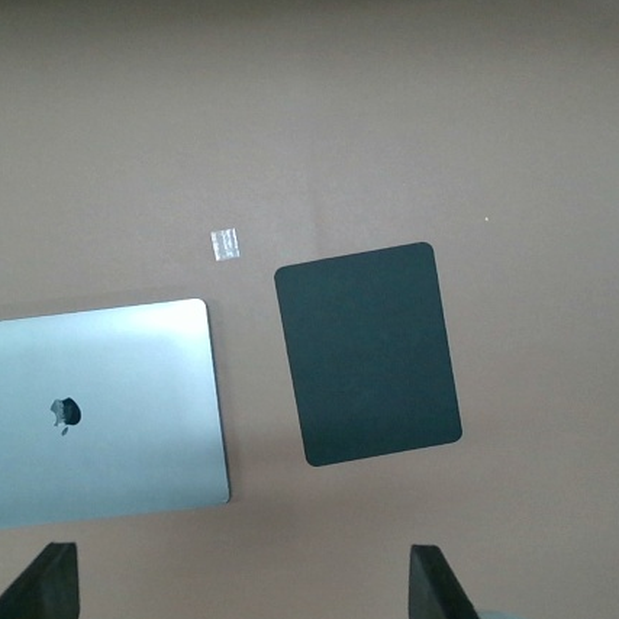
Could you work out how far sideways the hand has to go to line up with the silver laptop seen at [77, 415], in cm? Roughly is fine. About 20 centimetres to the left.
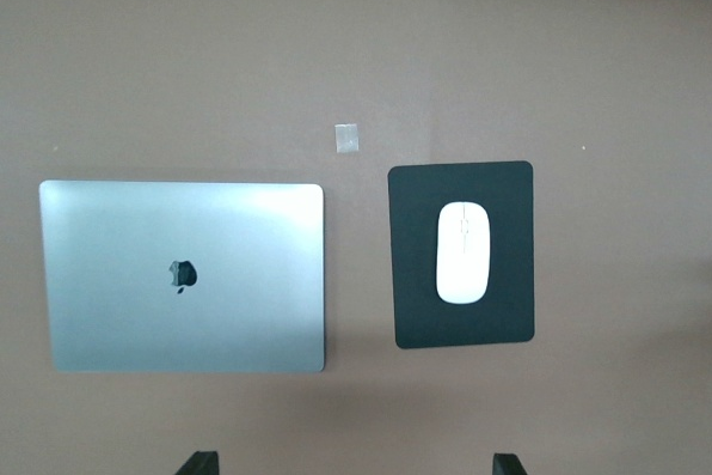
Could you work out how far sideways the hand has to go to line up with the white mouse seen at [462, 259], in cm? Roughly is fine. About 10 centimetres to the right.
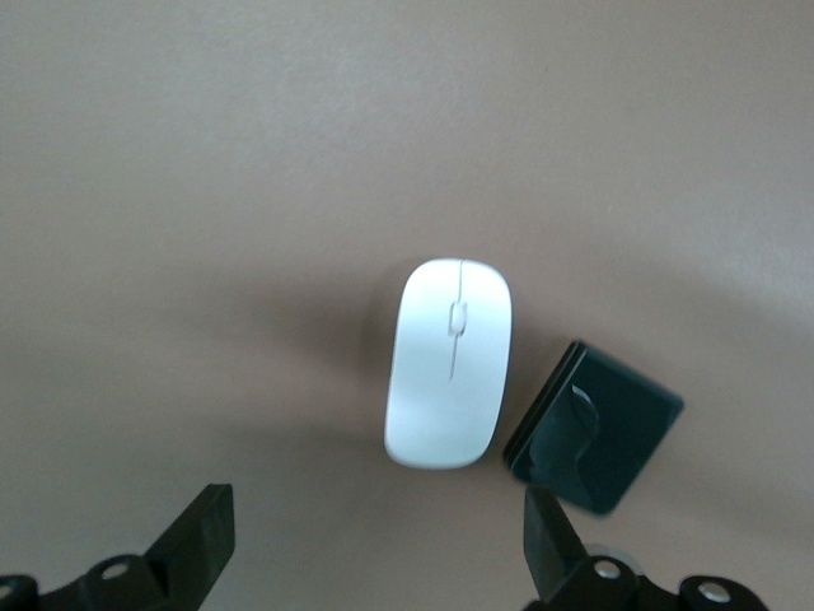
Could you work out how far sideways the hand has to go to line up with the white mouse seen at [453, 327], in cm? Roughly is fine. About 3 centimetres to the right.
